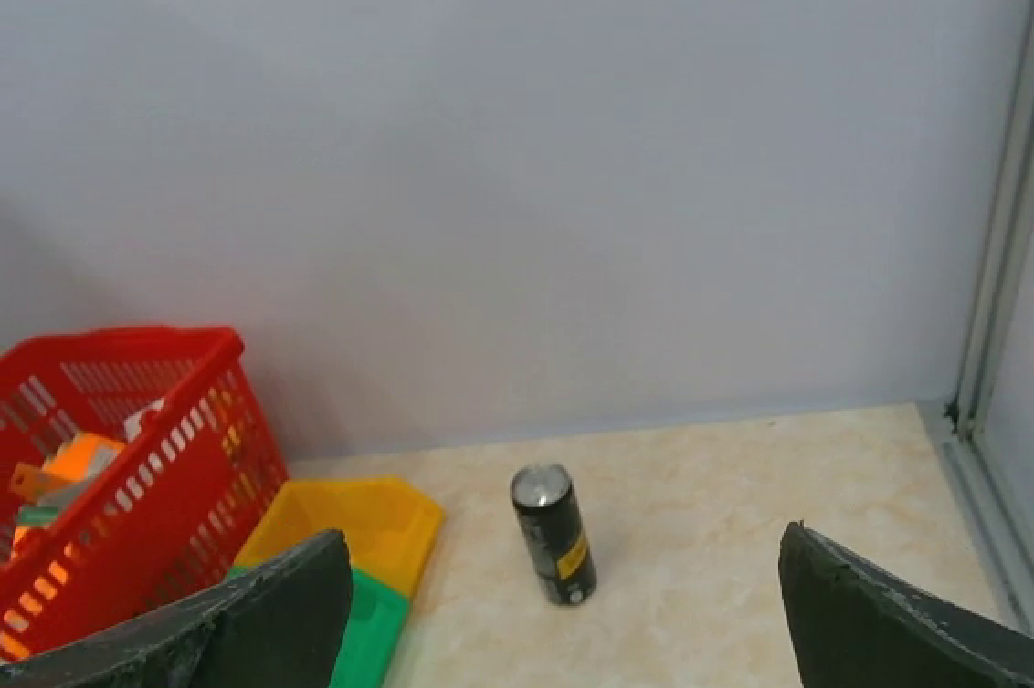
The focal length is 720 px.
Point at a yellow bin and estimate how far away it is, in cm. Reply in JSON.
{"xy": [391, 521], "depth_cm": 81.2}
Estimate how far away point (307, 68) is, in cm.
64.4
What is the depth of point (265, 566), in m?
0.116
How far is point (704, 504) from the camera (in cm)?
77.0
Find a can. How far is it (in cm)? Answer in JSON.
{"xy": [541, 491], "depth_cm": 62.0}
